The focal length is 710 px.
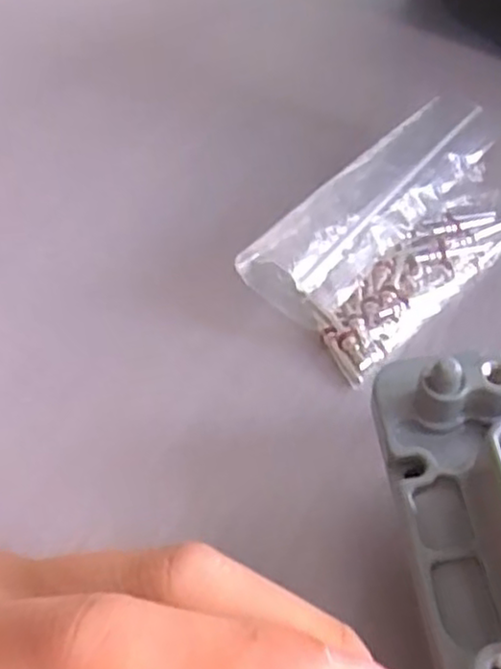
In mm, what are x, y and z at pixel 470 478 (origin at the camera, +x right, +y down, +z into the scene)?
(49, 32, 152)

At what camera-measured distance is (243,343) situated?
0.228 m

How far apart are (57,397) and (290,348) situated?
0.076m

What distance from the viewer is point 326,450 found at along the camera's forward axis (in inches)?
8.20

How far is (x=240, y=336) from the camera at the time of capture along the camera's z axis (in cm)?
22.9

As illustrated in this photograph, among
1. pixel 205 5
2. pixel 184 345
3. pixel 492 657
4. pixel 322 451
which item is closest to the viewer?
pixel 492 657

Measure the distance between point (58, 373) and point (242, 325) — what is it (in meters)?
0.061

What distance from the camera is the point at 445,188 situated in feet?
0.811

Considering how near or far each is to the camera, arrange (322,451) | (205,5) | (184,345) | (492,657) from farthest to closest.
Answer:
(205,5), (184,345), (322,451), (492,657)

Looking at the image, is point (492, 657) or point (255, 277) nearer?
point (492, 657)

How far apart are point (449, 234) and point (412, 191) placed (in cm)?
2.3

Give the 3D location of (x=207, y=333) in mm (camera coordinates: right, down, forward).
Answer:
(-13, 0, 232)

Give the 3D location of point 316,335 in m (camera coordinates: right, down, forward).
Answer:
(0.021, 0.001, 0.229)

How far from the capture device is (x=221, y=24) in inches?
14.73

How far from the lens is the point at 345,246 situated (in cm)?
22.6

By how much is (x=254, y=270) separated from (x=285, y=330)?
2.2cm

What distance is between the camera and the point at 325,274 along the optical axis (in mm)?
221

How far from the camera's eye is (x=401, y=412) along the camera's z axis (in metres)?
0.164

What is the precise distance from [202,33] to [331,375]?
223 mm

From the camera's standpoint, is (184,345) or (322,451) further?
(184,345)

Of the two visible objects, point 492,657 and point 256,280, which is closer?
point 492,657

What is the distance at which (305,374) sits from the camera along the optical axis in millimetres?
223

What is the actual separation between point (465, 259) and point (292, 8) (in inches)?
7.92
